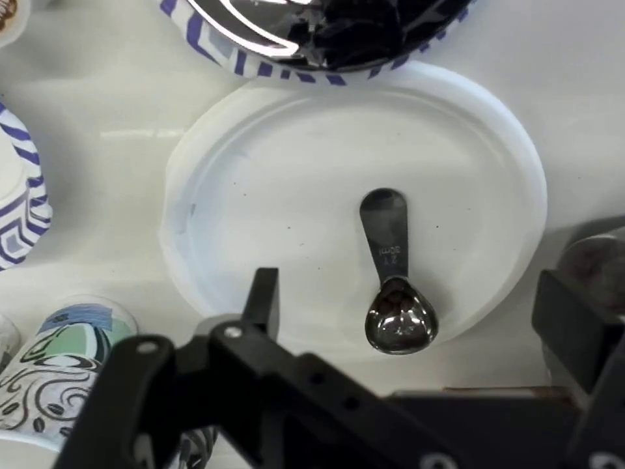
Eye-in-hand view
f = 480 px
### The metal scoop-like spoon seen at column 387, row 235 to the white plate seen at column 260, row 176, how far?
Around 3.4 in

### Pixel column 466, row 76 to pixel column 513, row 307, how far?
Around 6.9 in

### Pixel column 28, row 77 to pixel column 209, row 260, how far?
Around 5.4 in

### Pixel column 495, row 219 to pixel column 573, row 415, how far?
Around 8.5 in

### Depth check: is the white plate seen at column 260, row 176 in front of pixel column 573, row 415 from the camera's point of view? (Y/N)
N

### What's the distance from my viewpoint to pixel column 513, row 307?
Around 13.3 in

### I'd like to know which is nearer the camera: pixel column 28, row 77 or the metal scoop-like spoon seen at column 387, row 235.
Pixel column 28, row 77

